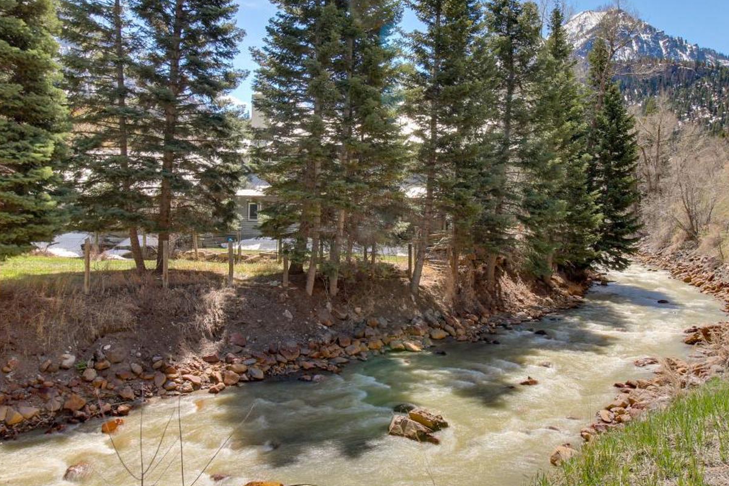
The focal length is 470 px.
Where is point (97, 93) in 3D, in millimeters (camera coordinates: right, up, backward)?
(-6956, 3963, -12888)

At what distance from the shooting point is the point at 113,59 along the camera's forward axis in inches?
505

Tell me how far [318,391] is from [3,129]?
8.59 metres

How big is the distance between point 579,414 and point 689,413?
3.31m

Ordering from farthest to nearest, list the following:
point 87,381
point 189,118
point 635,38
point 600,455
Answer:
point 635,38 > point 189,118 > point 87,381 > point 600,455

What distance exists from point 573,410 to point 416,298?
8096mm

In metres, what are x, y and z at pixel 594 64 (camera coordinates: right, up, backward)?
(15.33, 11.81, -29.72)

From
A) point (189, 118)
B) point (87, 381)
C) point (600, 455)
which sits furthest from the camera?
point (189, 118)

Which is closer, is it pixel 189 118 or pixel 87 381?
pixel 87 381

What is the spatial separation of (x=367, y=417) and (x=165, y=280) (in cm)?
719

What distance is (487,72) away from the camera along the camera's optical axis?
17.2m

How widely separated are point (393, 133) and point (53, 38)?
8697mm

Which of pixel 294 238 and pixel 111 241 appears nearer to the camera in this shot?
pixel 294 238

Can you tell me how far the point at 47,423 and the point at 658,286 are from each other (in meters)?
25.9

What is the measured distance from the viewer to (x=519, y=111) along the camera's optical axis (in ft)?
62.5

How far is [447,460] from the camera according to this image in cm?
755

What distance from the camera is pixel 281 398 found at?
34.2 feet

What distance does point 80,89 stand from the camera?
13.2 meters

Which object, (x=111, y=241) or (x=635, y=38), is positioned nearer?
(x=111, y=241)

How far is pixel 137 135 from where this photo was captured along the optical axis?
530 inches

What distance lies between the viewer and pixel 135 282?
13067 mm

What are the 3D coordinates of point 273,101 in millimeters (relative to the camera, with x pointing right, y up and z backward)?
(-2614, 4215, -14072)

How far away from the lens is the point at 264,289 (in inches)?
576
